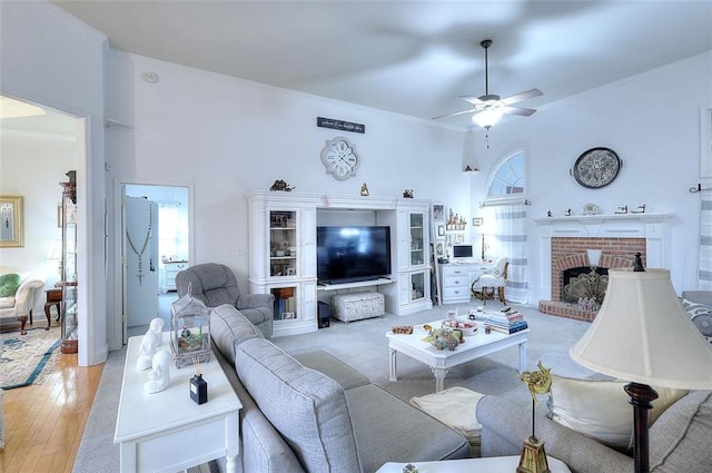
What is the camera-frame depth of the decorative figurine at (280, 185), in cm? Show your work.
Opposite edges: (270, 186), (294, 187)
Actual size across the line of sight: about 33.1 cm
Size in the image = sqrt((294 - 270)^2 + (187 - 186)^2) = 24 px
Focal length: about 350 px
Distance = focal length * actual size / size in the image = 350 * 33.1 / 24 = 482.7 cm
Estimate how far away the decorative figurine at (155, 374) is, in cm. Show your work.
Opposite edges: (166, 349), (151, 394)
Actual size across the line of sight: about 19.0 cm
Size in the image = sqrt((166 - 151)^2 + (394 - 349)^2) = 47 px
Distance = focal length * actual size / size in the image = 350 * 19.0 / 47 = 141.5 cm
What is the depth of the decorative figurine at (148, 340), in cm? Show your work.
Opposite edges: (162, 318), (138, 370)
Actual size across the line of sight: about 27.3 cm
Size in the image = sqrt((162 - 138)^2 + (370 - 318)^2) = 57 px
Distance = focal length * actual size / size in the image = 350 * 27.3 / 57 = 167.6 cm
